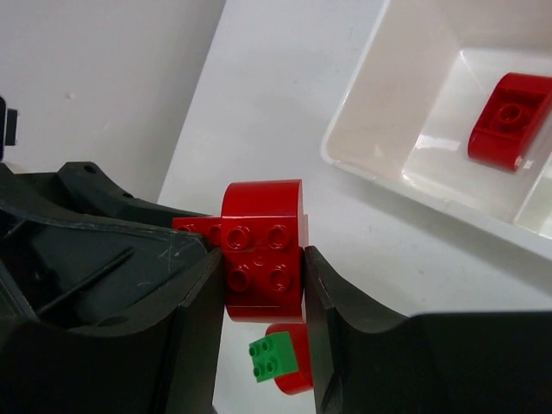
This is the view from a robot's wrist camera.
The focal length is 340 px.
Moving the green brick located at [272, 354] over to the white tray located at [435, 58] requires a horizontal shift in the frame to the right.
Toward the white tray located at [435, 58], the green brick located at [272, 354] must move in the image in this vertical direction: up.
